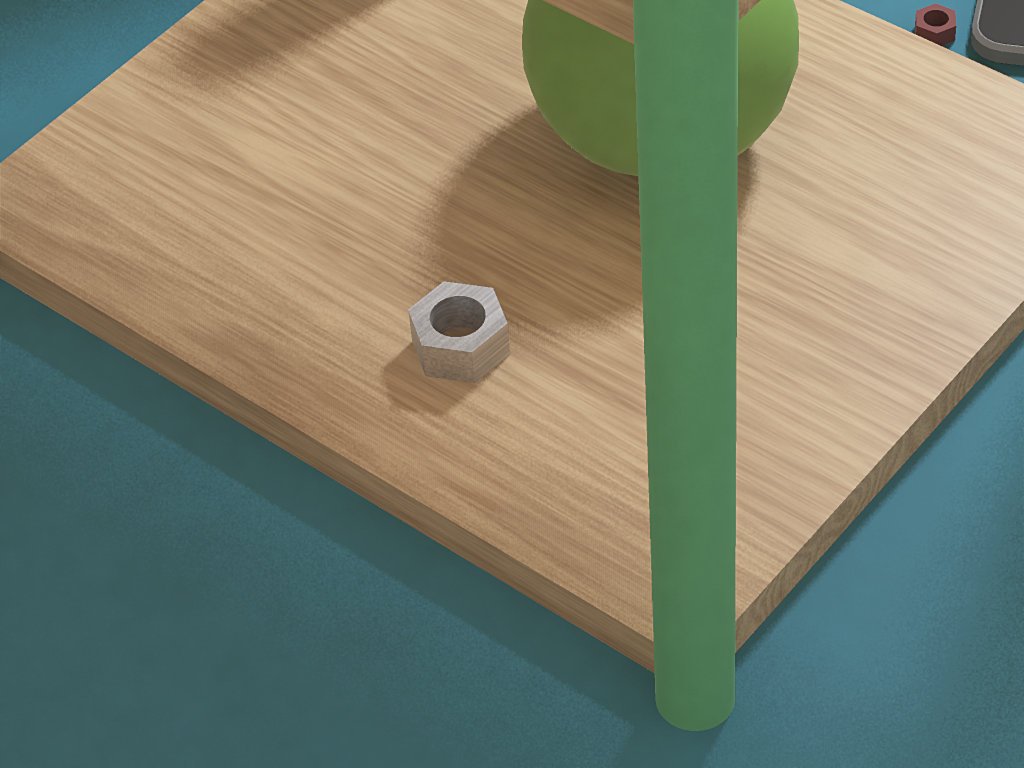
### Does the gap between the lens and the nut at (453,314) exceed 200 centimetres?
No.

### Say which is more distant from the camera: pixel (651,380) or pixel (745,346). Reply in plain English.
Comparing pixel (651,380) with pixel (745,346), the object at greater depth is pixel (745,346).

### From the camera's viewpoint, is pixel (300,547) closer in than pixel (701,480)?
No.

